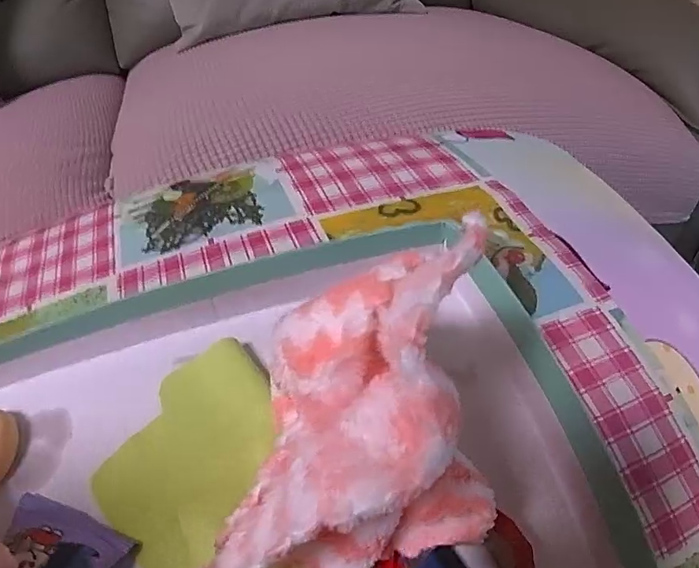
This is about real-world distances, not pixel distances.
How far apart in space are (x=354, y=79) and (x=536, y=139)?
202 millimetres

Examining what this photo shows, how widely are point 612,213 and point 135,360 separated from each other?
0.333 metres

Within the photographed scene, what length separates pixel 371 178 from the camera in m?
0.332

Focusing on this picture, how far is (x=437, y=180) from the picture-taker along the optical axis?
0.329 m

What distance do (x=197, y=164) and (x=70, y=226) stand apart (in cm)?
12.8

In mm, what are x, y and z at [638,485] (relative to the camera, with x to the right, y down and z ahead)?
(127, 72, 166)

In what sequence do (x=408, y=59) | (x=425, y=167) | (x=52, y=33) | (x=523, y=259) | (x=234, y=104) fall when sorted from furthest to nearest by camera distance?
(x=52, y=33) → (x=408, y=59) → (x=234, y=104) → (x=425, y=167) → (x=523, y=259)

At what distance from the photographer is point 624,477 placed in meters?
0.170

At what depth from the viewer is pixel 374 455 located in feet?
0.314

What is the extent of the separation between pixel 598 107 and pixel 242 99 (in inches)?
17.00

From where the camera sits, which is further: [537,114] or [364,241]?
[537,114]

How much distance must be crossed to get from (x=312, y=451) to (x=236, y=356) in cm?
11.2

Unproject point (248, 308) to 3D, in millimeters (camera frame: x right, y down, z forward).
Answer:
(-50, 12, 236)

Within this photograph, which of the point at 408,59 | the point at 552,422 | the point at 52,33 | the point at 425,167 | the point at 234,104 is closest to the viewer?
the point at 552,422

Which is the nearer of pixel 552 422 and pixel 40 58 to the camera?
pixel 552 422

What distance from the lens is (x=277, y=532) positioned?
0.096 metres

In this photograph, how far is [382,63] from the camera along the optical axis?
0.545m

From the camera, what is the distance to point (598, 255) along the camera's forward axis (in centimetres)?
27.3

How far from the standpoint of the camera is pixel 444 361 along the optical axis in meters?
0.214

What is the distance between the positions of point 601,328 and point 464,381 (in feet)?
0.287

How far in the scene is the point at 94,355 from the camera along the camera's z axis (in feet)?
0.726

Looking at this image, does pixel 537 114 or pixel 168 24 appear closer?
pixel 537 114

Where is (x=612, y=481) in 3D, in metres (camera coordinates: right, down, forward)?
(0.098, 0.061, 0.145)
